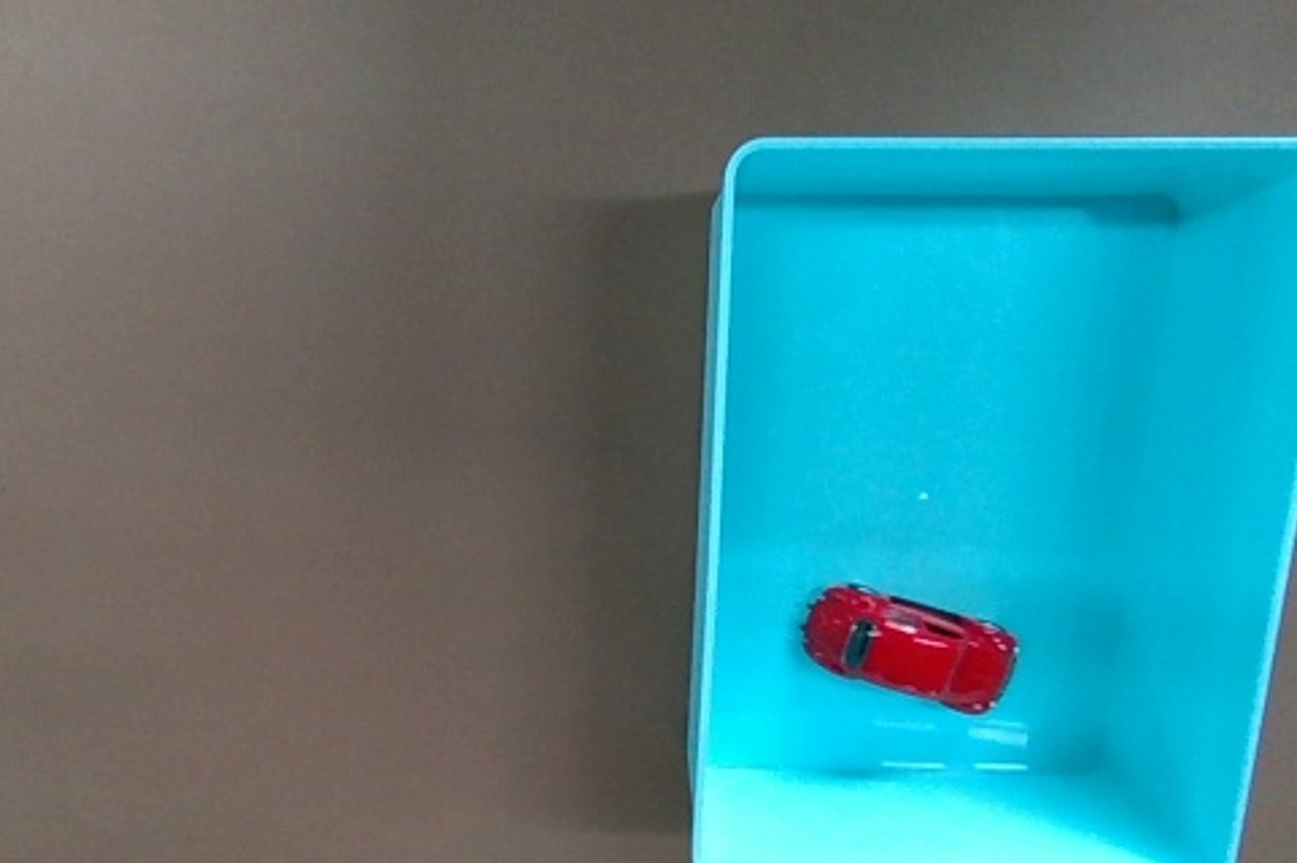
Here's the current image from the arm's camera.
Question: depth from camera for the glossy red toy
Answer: 506 mm

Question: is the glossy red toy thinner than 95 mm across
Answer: yes

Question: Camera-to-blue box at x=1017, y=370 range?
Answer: 510 mm

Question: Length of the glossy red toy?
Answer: 98 mm

